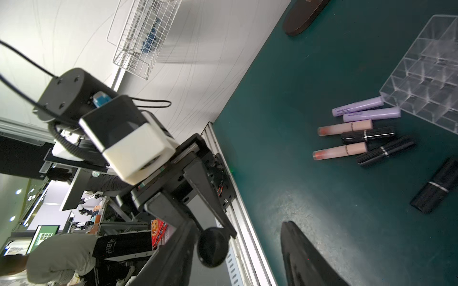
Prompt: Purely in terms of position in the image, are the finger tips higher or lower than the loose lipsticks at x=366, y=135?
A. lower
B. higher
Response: A.

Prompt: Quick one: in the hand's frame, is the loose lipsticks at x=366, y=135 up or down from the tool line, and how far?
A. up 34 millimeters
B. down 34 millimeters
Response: B.

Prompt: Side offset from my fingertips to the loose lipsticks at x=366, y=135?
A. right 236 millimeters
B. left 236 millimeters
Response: A.

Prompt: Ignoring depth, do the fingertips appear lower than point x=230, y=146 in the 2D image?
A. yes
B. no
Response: A.

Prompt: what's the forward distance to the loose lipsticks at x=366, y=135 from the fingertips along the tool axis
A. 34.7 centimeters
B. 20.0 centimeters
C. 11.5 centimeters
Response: B.

